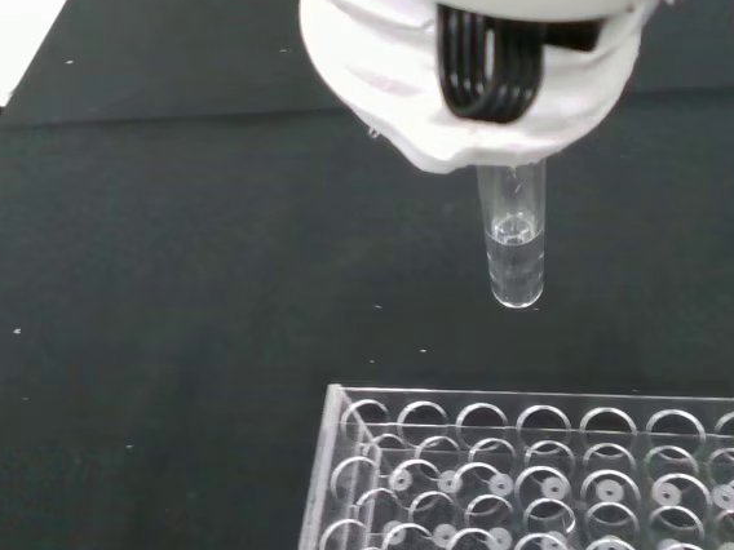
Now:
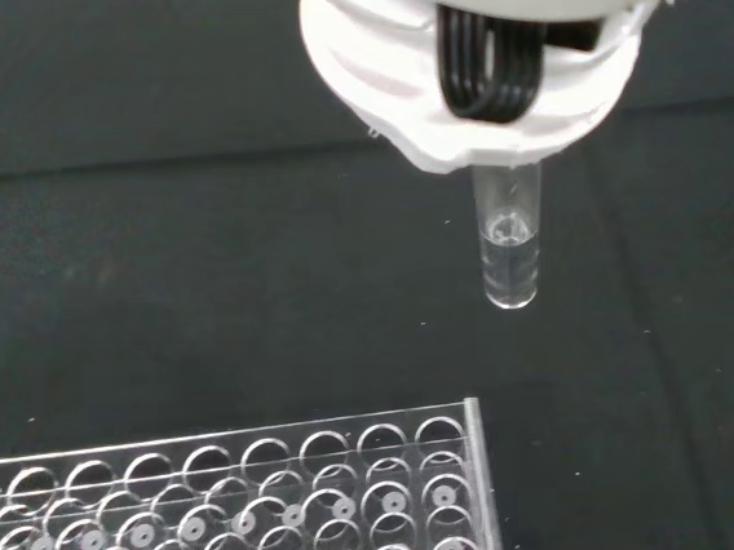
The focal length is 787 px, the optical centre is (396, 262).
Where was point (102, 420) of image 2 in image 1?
[500, 377]
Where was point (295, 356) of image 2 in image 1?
[707, 337]
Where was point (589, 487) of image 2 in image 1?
out of view
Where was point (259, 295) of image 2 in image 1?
[658, 264]
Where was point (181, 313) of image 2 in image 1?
[573, 275]
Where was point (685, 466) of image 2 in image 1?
out of view
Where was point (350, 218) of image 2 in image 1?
out of view
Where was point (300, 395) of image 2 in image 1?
[718, 381]
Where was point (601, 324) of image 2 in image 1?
out of view
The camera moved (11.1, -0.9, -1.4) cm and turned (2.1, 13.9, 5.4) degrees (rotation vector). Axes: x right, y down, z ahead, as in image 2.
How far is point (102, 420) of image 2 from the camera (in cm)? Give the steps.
Same point in image 1: (500, 377)
Lens distortion: small
Corrected for the turn = (500, 377) rotated by (-2.1, -13.9, -5.4) degrees = (320, 405)
Shift in x = 320 - 102 = 218 px
Pixels from centre = 320 - 396 = -76 px
Depth = (focal length * move right - pixels from centre * move ahead) / shift = (787 * 11.1 - (-76) * (-1.4)) / 218 = (8735.7 - 106.4) / 218 = 8629.3 / 218 = 39.6 cm
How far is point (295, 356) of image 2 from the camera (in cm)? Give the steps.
Same point in image 1: (707, 337)
Lens distortion: small
Corrected for the turn = (707, 337) rotated by (-2.1, -13.9, -5.4) degrees = (509, 341)
Shift in x = 509 - 295 = 214 px
Pixels from centre = 509 - 396 = 113 px
Depth = (focal length * move right - pixels from centre * move ahead) / shift = (787 * 11.1 - 113 * (-1.4)) / 214 = (8735.7 - (-158.2)) / 214 = 8893.9 / 214 = 41.6 cm
